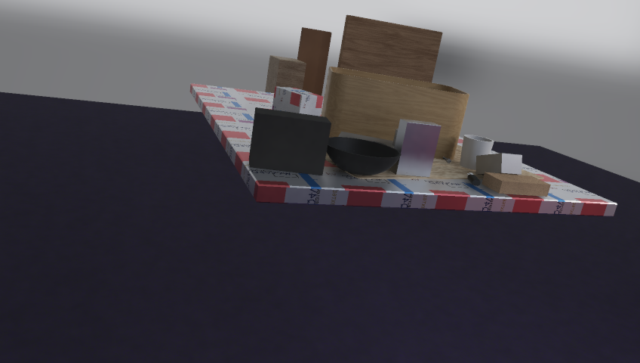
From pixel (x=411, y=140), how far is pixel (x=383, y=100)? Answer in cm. 19.7
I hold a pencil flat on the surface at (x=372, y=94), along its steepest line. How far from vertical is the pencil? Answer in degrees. 0
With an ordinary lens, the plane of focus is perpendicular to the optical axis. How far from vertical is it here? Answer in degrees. 16
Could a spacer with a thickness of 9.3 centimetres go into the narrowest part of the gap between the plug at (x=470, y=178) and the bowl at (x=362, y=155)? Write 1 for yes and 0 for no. 1
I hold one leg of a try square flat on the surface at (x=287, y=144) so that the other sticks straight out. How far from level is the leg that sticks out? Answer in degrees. 0
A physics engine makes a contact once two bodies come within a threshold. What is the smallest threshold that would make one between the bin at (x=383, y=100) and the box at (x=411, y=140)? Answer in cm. 14.8
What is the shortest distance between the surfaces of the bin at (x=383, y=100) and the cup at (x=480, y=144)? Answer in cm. 2.1
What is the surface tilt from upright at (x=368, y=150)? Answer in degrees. 31
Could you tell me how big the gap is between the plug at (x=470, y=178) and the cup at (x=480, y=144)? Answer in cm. 8.3
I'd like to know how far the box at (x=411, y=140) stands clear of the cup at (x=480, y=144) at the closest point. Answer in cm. 14.7
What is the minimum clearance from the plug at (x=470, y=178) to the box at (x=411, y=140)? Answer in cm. 7.6
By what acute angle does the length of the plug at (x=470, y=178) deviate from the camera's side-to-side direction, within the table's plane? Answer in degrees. 87
